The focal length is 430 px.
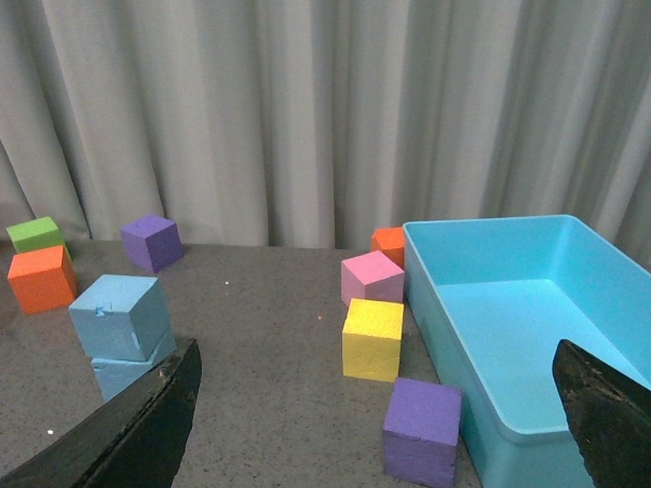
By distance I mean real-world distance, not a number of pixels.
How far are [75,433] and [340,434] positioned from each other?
36.2 centimetres

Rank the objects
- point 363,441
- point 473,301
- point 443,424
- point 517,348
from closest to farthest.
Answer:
1. point 443,424
2. point 363,441
3. point 517,348
4. point 473,301

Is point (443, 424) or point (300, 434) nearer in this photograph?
point (443, 424)

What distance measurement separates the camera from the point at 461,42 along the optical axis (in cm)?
59.3

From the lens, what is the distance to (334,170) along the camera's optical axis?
670mm

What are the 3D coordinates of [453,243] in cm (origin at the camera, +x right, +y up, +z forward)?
(17.2, 0.1, 57.2)

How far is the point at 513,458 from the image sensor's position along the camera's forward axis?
30.1cm

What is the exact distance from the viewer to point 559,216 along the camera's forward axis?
0.571 m

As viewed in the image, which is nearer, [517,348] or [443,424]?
[443,424]

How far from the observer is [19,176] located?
668mm

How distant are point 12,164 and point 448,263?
26.49 inches

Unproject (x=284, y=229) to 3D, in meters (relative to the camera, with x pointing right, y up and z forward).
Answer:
(-0.069, 0.024, 0.728)

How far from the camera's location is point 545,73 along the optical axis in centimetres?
60.4

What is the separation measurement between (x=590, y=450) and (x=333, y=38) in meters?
0.593

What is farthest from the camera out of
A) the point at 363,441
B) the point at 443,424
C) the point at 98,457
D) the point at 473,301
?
the point at 473,301

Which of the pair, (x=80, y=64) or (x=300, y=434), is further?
(x=80, y=64)

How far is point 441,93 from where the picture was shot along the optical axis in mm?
638

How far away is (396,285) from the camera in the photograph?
52.5 cm

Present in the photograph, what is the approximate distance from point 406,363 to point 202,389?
8.68 inches

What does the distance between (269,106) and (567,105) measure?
1.375 feet

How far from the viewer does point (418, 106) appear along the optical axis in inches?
24.86

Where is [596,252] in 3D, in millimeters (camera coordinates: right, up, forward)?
(331, -10, 515)

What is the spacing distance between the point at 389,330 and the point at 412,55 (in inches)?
14.87
